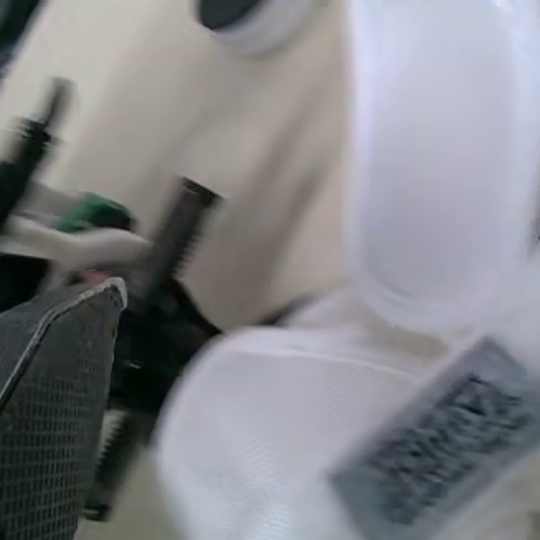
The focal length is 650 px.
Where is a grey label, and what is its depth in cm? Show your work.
Position in the image: (484, 413)
Edges: (355, 523), (529, 376)
Size in the image = sqrt((529 - 355)^2 + (523 - 376)^2) = 228 px
Physical size: about 3.9 cm
Distance = focal length * physical size / size in the image = 650 * 3.9 / 228 = 11.1 cm
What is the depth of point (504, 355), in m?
0.103
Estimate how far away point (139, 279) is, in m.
0.208
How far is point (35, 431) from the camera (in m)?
0.071
